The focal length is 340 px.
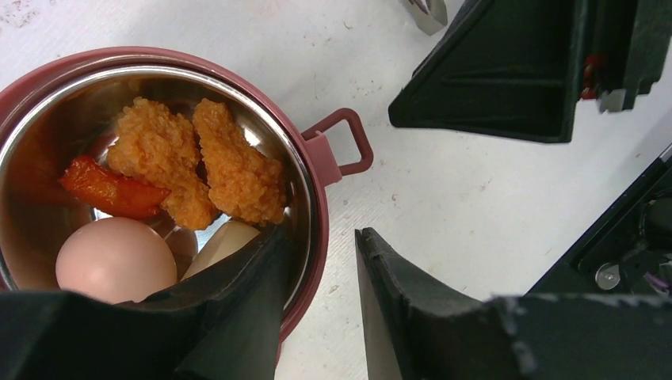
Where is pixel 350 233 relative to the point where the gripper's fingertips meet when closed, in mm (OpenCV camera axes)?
(20, 19, 169)

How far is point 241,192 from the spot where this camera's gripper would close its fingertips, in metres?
0.04

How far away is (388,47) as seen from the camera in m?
0.30

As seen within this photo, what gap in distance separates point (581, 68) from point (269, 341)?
14.8 cm

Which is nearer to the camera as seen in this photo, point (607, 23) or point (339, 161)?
point (607, 23)

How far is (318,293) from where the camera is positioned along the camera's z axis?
323 millimetres

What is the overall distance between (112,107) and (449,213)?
28.2cm

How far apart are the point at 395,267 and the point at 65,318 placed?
0.08 m

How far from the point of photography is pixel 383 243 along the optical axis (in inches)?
4.64

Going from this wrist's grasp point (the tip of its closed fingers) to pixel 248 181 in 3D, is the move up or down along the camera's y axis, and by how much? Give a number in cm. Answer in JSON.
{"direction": "up", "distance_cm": 2.2}

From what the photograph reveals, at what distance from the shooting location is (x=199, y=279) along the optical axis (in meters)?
0.09

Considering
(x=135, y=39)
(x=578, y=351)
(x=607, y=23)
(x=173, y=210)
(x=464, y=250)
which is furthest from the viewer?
(x=464, y=250)

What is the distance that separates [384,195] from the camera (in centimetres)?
31.8

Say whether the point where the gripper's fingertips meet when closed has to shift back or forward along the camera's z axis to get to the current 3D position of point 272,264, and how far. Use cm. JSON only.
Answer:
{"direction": "back", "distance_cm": 3.7}

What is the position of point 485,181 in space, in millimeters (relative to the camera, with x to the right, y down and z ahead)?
(146, -12, 330)

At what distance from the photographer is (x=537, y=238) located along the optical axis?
0.35 metres

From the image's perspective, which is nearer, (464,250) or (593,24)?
(593,24)

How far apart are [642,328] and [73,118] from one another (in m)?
0.19

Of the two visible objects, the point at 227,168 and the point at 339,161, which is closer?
the point at 227,168

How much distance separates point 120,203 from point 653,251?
0.47 metres

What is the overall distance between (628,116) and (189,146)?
0.41 metres

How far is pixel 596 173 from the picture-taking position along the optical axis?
1.135 feet

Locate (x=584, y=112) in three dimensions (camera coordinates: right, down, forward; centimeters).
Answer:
(24.7, -8.1, 33.4)

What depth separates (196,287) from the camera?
0.08 meters

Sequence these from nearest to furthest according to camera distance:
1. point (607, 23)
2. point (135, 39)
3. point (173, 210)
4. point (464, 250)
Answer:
point (607, 23), point (173, 210), point (135, 39), point (464, 250)

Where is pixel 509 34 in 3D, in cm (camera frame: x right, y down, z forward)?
(6.8, -6.2, 13.2)

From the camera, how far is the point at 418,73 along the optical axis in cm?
15.7
